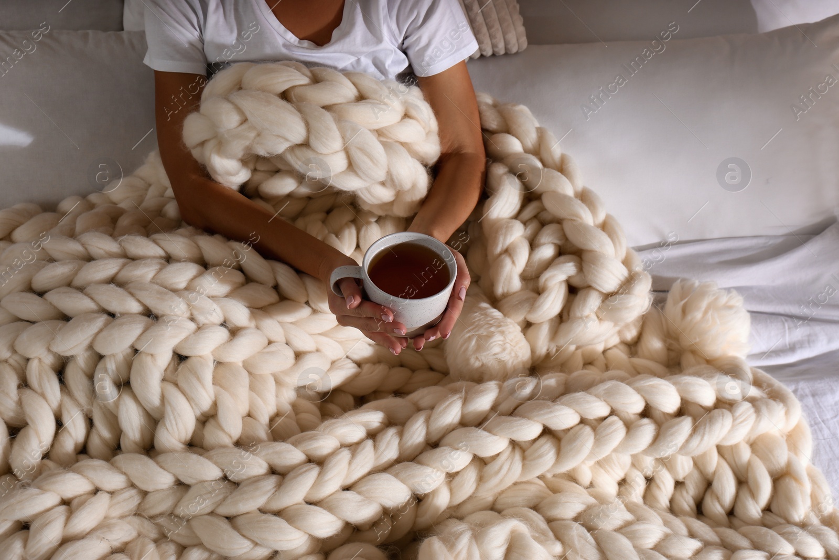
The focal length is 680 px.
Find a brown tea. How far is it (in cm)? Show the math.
Pixel: (409, 270)
Edges: (369, 267), (450, 275)
Size in the image = √((450 − 369)² + (275 − 267)²) = 81 px
Actual size ≈ 8.5 cm
Depth = focal length × actual size / size in the image = 680 × 8.5 / 81 = 71.4 cm
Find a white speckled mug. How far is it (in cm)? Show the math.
Pixel: (402, 306)
Edges: (337, 267), (448, 300)
Size in the image = √((448 − 337)² + (300 − 267)²) = 116 px
Actual size ≈ 11.6 cm
Depth = focal length × actual size / size in the image = 680 × 11.6 / 116 = 68.0 cm
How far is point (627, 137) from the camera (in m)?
0.951
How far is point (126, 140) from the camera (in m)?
0.953
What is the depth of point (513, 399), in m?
0.747
